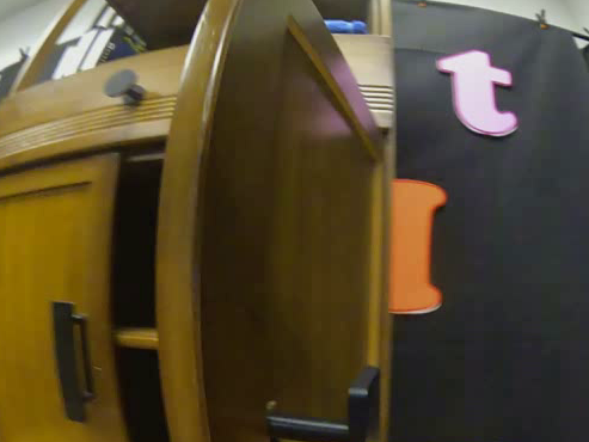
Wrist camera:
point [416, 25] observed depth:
90.3 centimetres
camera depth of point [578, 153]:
78.4 centimetres
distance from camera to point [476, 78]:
85.5 centimetres
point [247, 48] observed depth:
14.4 centimetres
